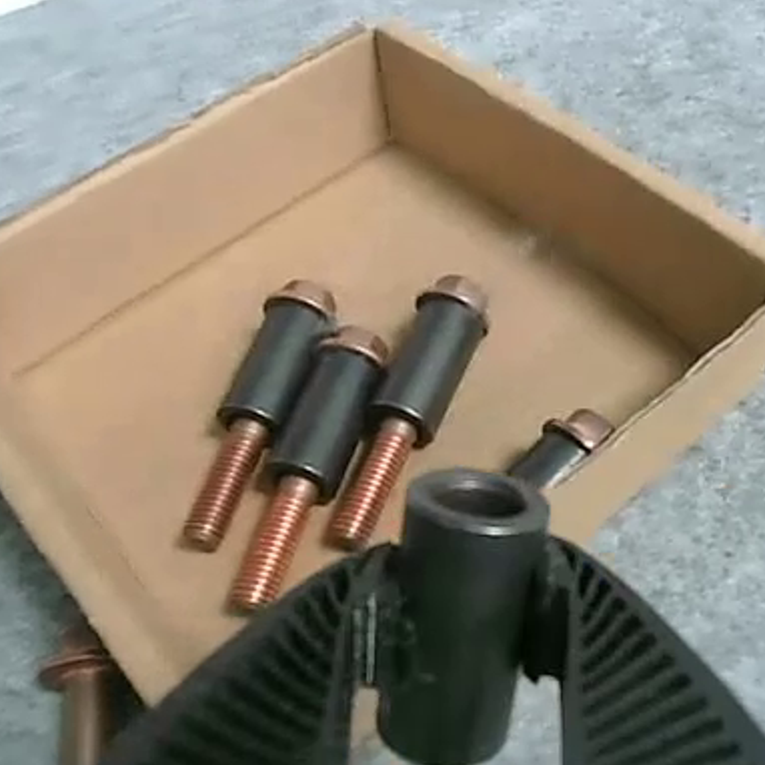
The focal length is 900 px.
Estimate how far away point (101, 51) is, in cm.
35.2
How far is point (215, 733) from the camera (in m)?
0.086
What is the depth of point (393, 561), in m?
0.123
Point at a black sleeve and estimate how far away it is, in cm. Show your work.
Position in the image: (453, 663)
Opposite edges: (414, 764), (493, 474)
Size in the image = √((493 - 414)² + (764 - 474)²) = 301 px
Real size ≈ 4.0 cm
Distance from the camera = focal length × real size / size in the image = 900 × 4.0 / 301 = 12.0 cm
